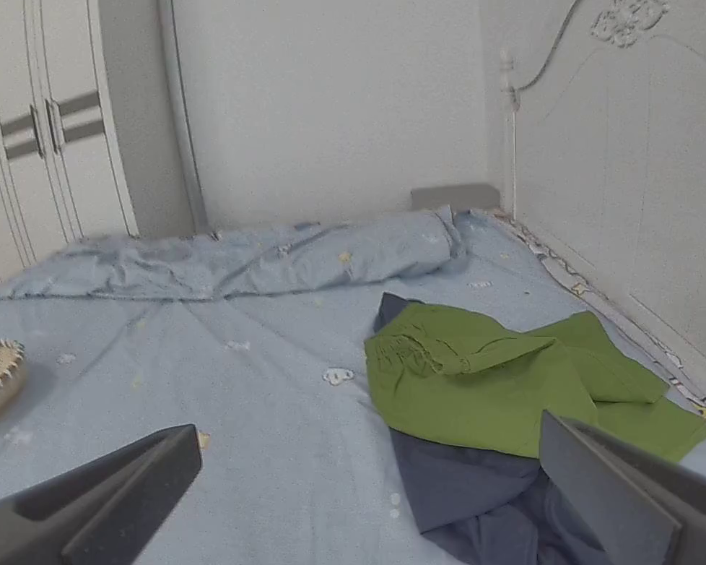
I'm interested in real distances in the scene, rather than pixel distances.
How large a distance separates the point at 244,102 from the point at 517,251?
1.494 metres

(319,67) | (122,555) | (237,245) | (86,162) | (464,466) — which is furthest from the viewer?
(319,67)

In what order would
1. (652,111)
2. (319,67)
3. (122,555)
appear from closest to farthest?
(122,555), (652,111), (319,67)

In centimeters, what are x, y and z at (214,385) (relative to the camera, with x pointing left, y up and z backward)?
(23.4, -17.6, -60.7)

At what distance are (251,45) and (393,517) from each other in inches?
76.43

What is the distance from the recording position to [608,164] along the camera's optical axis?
0.620 metres

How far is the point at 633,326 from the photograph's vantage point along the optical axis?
1.856 ft

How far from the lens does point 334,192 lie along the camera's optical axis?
6.138ft

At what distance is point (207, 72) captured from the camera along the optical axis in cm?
164.9

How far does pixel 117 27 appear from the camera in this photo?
3.991ft

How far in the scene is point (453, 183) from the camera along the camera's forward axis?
5.960 feet

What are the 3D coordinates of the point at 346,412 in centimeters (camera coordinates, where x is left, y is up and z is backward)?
(1.0, -18.6, -52.8)

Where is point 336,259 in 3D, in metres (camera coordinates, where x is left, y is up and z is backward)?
(0.041, 0.058, -0.930)

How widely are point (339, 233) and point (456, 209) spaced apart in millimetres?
577

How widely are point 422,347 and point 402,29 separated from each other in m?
1.644

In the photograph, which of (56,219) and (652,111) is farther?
(56,219)

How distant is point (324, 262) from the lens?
93.0cm

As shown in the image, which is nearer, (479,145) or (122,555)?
(122,555)

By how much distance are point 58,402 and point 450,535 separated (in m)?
0.667

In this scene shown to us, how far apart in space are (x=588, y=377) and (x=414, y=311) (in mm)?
316

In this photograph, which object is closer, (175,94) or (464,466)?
(464,466)

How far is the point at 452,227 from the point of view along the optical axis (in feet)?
3.399

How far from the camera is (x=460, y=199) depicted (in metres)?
1.556
